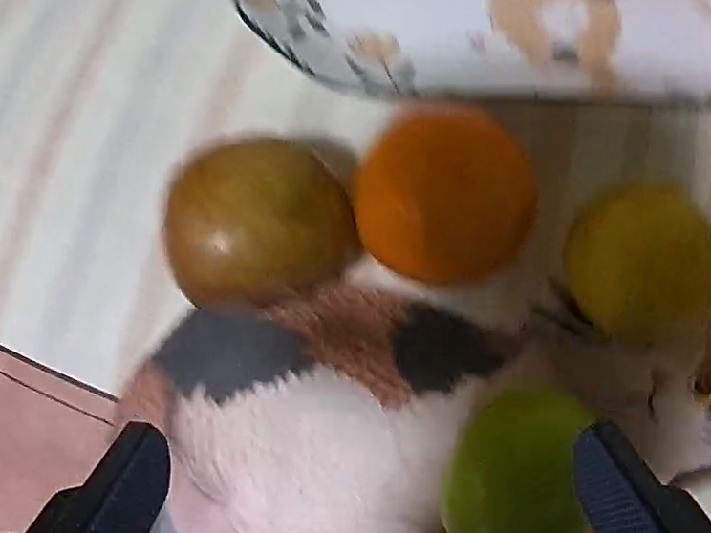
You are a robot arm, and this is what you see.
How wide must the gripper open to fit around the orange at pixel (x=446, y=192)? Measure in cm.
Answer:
6.2cm wide.
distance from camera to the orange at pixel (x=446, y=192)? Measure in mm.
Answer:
180mm.
